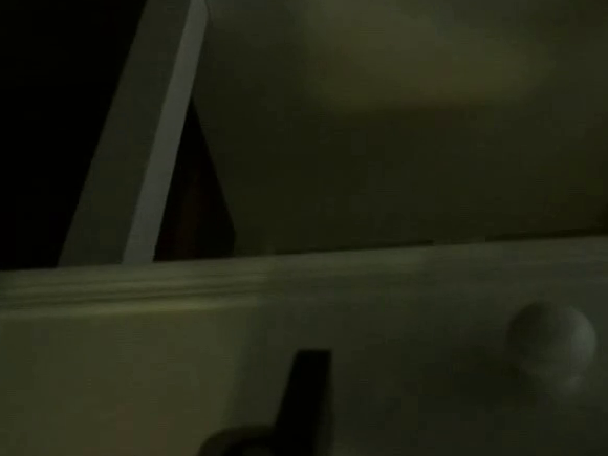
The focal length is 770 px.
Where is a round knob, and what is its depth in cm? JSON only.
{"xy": [549, 335], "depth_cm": 17.3}
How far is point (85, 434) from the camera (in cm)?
17.4
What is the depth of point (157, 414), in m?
0.177
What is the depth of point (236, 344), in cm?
18.8
